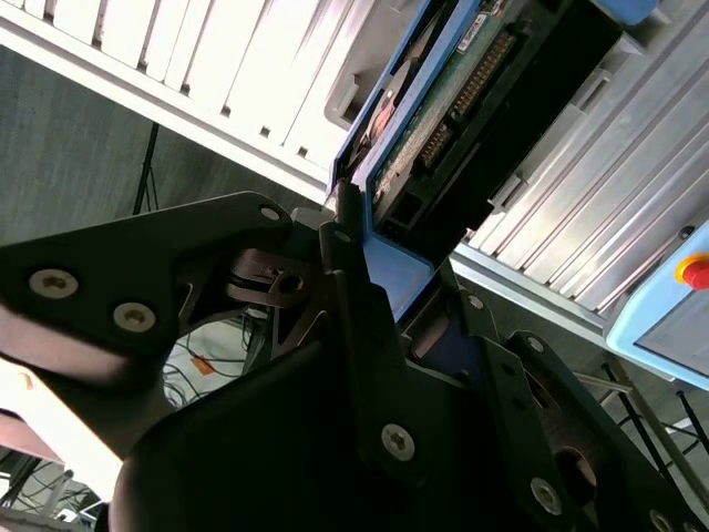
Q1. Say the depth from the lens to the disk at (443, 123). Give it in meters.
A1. The depth is 0.120 m.

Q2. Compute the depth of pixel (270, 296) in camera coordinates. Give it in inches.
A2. I'd estimate 4.4 in.

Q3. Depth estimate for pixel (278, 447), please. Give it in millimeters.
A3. Close to 65 mm.

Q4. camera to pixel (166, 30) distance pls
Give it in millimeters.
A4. Looks like 372 mm.

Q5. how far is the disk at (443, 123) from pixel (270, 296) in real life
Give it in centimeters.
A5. Around 6.6 cm, point to point.

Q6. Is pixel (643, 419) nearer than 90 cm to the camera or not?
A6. No.

